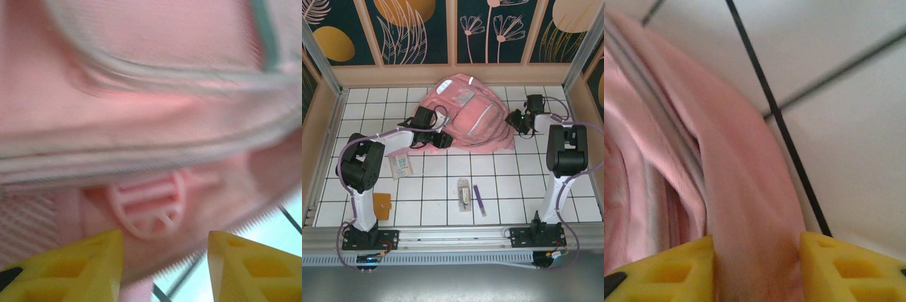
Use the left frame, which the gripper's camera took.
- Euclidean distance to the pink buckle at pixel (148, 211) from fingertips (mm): 16
